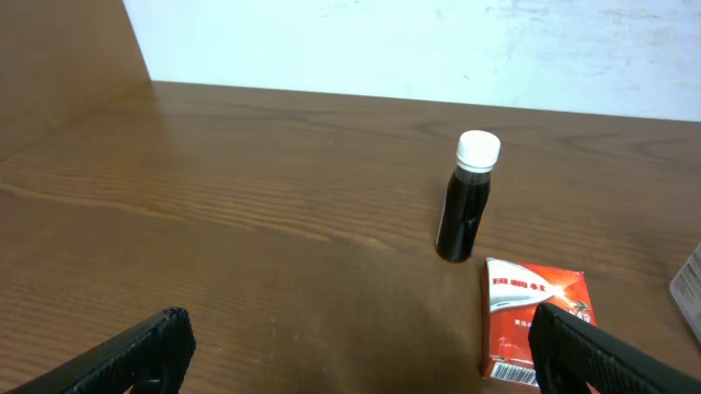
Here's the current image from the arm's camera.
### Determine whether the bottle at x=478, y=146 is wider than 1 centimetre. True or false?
True

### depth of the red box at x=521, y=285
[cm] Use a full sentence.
Along the camera's viewing axis, the red box at x=521, y=285 is 25.7 centimetres out.

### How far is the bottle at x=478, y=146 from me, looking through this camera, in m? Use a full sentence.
The depth of the bottle at x=478, y=146 is 0.251 metres.

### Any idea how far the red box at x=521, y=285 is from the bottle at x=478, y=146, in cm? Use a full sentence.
From the red box at x=521, y=285 to the bottle at x=478, y=146 it is 10.6 centimetres.

